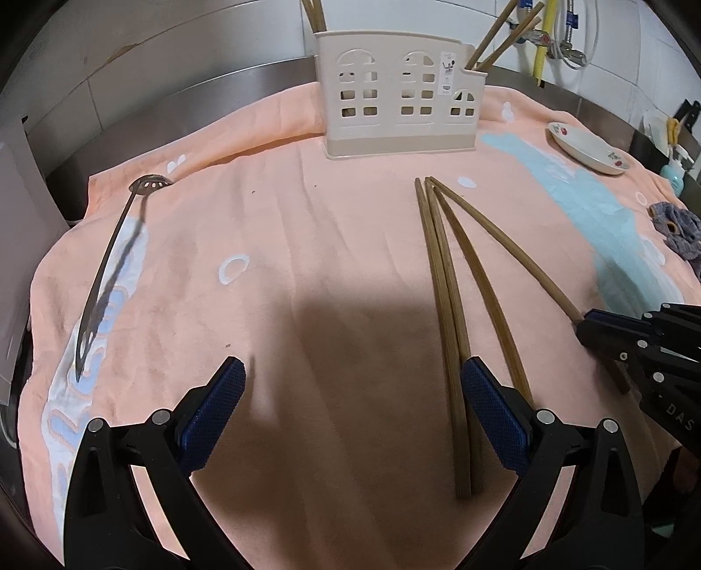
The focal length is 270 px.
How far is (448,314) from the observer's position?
0.14 m

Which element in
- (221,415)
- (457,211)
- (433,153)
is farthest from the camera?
(433,153)

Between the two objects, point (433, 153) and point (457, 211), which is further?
point (433, 153)

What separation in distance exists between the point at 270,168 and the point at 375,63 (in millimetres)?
155

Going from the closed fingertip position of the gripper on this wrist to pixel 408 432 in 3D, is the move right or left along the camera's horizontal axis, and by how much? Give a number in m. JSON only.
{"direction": "right", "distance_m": 0.024}

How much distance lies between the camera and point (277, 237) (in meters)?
0.19

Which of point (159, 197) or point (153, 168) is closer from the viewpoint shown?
point (159, 197)

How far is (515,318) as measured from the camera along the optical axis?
13.6 centimetres

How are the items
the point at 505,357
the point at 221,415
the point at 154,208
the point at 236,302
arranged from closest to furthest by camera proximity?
the point at 221,415 → the point at 505,357 → the point at 236,302 → the point at 154,208

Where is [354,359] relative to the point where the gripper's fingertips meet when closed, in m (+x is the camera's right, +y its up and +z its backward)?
(0.001, -0.002, 0.004)

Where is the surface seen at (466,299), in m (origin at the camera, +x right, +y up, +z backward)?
(0.066, -0.009, -0.146)

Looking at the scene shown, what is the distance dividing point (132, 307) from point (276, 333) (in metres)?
0.12

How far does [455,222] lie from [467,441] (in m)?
0.15

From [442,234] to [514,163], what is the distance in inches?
8.06

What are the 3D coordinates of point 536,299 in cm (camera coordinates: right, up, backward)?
(11.7, -1.0, -14.3)

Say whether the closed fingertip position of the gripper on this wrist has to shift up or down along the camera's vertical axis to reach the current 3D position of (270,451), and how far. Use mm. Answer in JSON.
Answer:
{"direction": "down", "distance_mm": 39}

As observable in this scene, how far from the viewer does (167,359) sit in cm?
12.5

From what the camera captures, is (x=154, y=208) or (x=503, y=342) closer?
(x=503, y=342)

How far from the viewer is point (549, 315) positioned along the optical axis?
0.14 metres

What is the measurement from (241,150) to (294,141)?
6.8 cm

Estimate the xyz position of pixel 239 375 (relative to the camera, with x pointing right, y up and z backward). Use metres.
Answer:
(-0.050, -0.040, -0.106)

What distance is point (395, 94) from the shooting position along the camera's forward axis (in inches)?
8.67

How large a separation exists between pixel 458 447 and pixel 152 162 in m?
0.45

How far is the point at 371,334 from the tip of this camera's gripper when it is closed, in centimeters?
1.4

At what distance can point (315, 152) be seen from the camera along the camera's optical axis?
28.1cm

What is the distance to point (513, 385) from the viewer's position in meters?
0.11

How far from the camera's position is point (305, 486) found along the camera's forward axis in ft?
0.29
